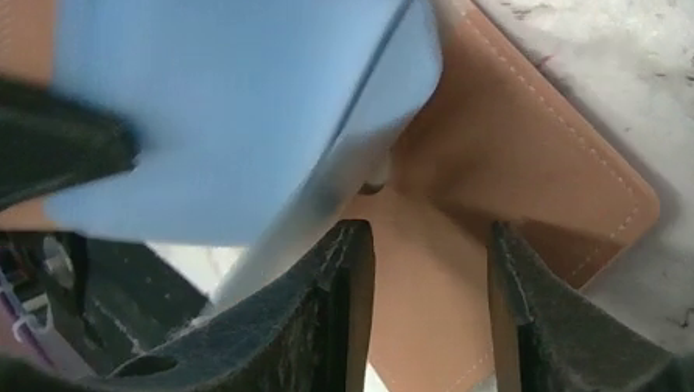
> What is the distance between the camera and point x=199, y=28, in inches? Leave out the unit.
5.2
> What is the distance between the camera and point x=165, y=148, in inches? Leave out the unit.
6.3
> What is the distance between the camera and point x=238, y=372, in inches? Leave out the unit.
2.9
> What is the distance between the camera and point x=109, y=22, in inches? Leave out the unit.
5.2
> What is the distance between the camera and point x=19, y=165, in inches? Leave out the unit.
6.1
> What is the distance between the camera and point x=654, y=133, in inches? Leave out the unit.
4.9
